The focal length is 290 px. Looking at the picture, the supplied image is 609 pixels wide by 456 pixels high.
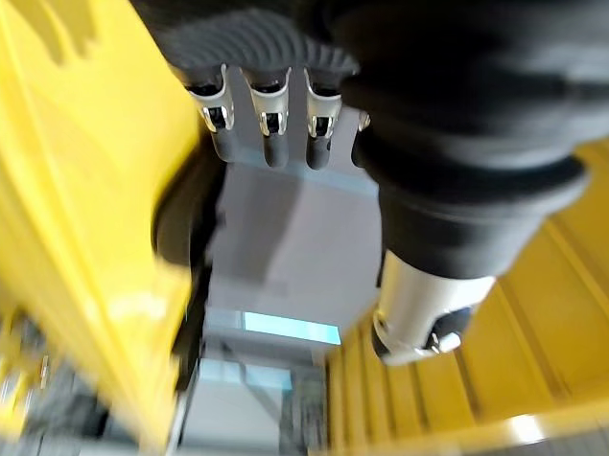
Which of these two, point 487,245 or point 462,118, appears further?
point 487,245

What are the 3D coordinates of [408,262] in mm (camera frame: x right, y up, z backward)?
(34, -11, -93)

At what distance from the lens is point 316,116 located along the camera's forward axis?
0.180m

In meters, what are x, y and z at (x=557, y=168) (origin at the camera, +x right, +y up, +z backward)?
(0.054, 0.013, -0.061)

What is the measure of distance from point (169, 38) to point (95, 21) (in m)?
0.165

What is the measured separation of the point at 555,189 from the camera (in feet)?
0.201

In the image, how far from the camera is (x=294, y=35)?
78 millimetres

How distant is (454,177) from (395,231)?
2.7 centimetres

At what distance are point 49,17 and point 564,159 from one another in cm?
23.4

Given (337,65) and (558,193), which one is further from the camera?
(337,65)

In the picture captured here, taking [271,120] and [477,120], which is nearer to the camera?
[477,120]

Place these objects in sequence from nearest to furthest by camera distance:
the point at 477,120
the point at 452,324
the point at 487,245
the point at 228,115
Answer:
1. the point at 477,120
2. the point at 487,245
3. the point at 452,324
4. the point at 228,115

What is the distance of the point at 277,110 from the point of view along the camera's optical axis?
0.176 meters

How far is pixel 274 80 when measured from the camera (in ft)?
0.497

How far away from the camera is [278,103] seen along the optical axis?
0.561ft

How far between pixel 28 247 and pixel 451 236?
252 millimetres

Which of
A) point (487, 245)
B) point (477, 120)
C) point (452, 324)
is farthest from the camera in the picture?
point (452, 324)

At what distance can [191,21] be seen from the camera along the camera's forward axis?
7.8 centimetres

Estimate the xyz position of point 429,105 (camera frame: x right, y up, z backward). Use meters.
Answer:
(0.024, 0.023, -0.055)

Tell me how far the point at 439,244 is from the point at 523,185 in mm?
25

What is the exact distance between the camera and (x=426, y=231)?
3.13 inches

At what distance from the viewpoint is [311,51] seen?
0.083 meters
